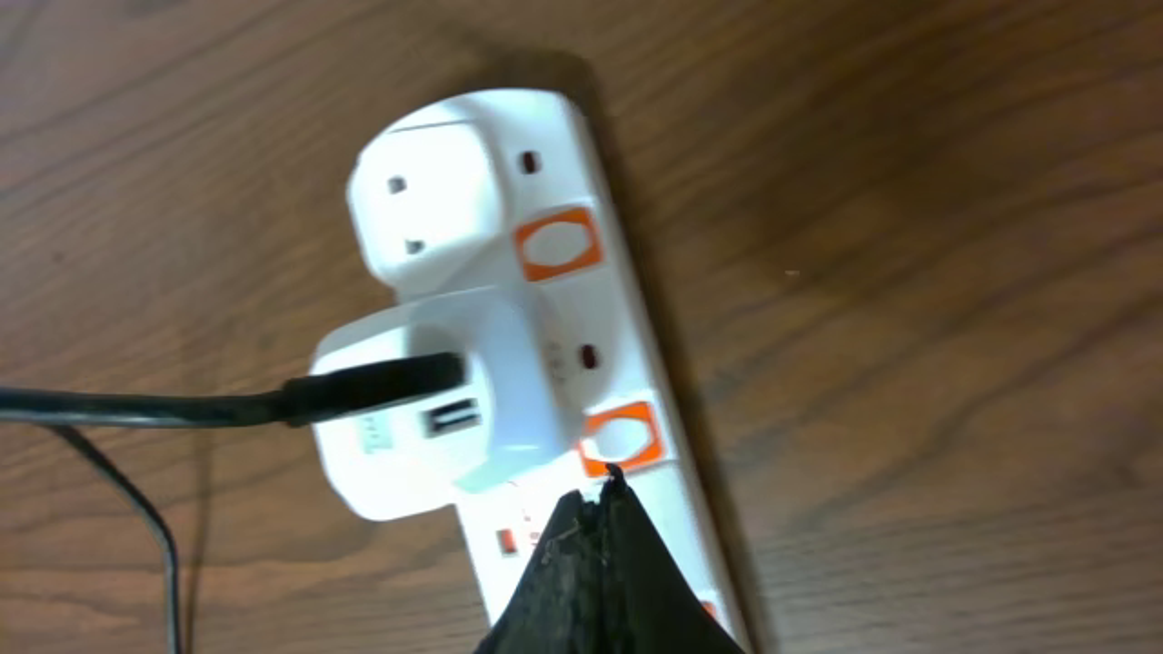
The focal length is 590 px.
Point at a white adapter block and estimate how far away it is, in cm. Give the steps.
Pixel: (478, 197)
Edges: (324, 458), (657, 354)
Size in the image = √((657 − 324)² + (458 − 354)²) = 349 px
Actual size ≈ 8.8 cm
Depth = focal length × actual size / size in the image = 590 × 8.8 / 349 = 14.9 cm
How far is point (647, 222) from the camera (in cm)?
17.2
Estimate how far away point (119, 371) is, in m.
0.26
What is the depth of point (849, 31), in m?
0.15
